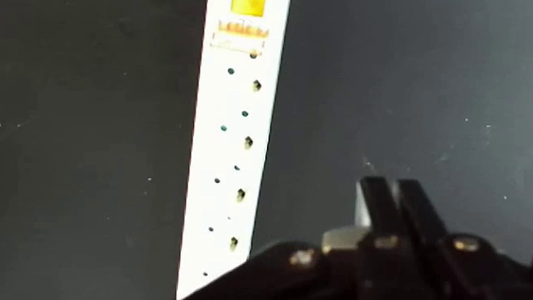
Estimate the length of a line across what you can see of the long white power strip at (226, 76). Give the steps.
True size ≈ 5.3 cm
Edges: (199, 73), (277, 82)
Size in the image = √((277 - 199)² + (82 - 73)²) = 79 px
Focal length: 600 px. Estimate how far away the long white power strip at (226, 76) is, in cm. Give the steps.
Depth = focal length × true size / size in the image = 600 × 5.3 / 79 = 40.3 cm
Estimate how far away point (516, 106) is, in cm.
42.5
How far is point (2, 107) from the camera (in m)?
0.46
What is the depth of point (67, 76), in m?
0.44
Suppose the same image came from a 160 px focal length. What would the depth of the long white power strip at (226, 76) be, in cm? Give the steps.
Depth = focal length × true size / size in the image = 160 × 5.3 / 79 = 10.7 cm
